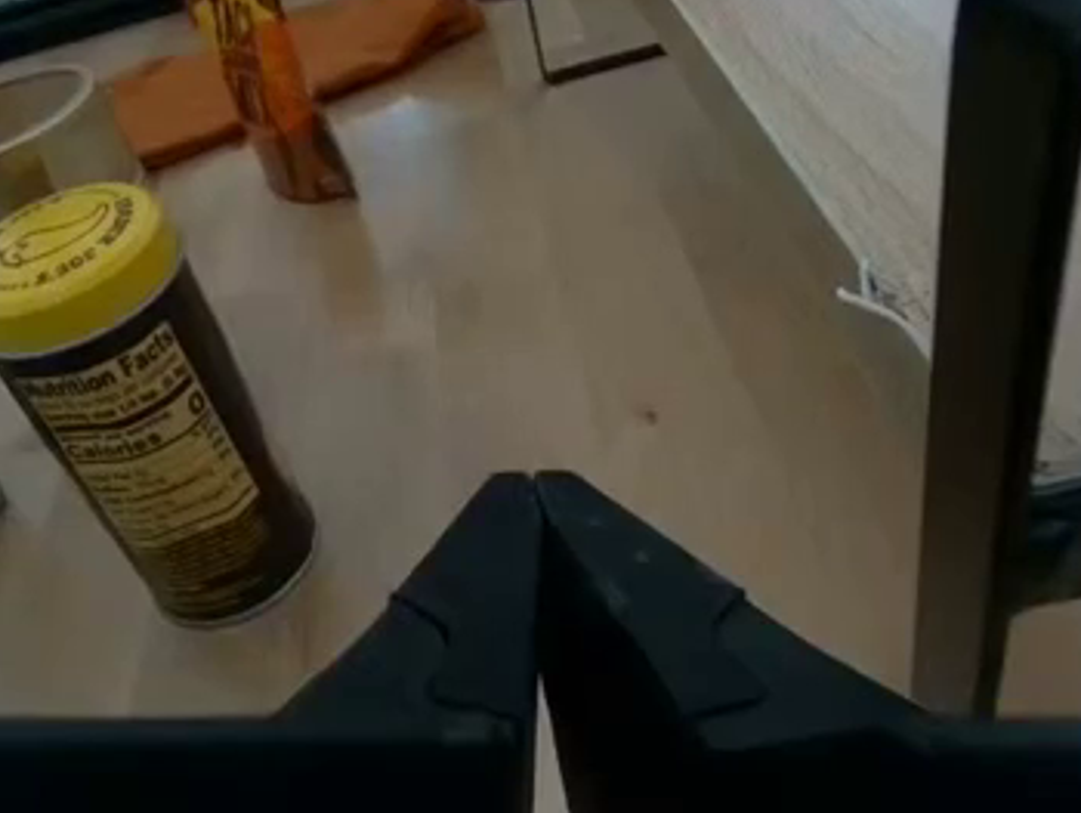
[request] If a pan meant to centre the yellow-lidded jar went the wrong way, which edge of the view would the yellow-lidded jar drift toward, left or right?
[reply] left
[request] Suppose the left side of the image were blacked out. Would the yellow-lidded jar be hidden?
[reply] yes
